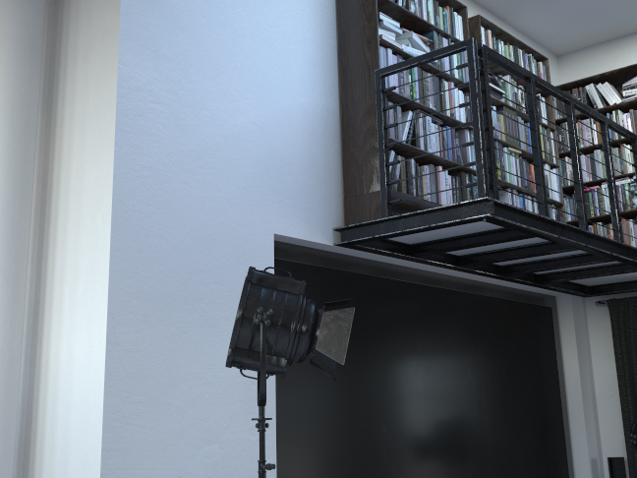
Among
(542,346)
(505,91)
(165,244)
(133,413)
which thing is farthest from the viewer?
(542,346)

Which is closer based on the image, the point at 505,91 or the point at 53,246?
the point at 53,246

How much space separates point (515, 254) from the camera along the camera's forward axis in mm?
5285

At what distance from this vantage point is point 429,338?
17.9 ft

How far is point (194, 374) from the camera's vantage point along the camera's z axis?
382cm

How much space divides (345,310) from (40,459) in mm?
1458

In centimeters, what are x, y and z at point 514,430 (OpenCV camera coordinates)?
(134, 130, 609)

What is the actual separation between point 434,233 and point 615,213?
1.34 m

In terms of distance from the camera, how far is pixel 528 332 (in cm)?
647

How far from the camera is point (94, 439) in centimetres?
345

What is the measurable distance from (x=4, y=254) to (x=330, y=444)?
1.94 metres

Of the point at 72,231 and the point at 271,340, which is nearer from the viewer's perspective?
the point at 271,340

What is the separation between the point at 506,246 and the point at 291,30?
183cm

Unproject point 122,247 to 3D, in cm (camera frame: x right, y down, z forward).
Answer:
(-81, 3, 362)

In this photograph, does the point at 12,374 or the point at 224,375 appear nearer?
the point at 12,374

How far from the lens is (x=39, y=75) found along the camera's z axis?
3.94 metres

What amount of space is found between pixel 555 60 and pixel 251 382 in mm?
4667

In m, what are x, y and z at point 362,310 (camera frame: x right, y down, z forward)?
(0.25, 0.40, 4.99)

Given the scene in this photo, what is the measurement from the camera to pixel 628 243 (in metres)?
6.61

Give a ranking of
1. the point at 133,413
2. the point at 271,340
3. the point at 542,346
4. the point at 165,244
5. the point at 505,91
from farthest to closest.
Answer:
the point at 542,346
the point at 505,91
the point at 165,244
the point at 133,413
the point at 271,340

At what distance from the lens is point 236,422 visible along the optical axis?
3.96m

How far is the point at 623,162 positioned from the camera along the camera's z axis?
22.0 feet

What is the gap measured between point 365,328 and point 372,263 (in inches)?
15.5
